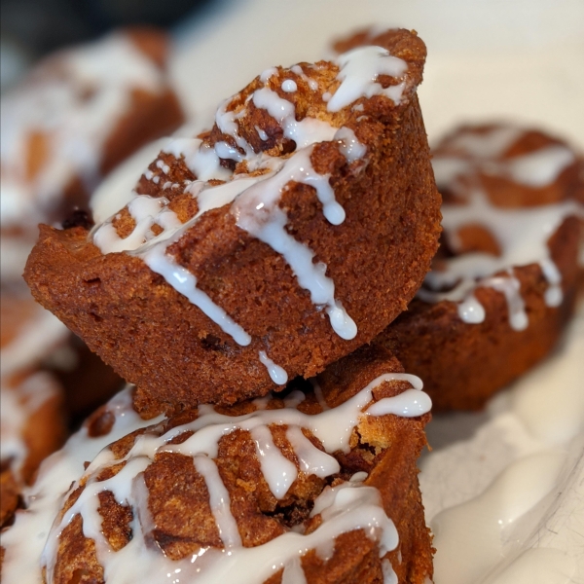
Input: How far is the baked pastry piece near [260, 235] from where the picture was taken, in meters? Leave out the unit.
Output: 0.126
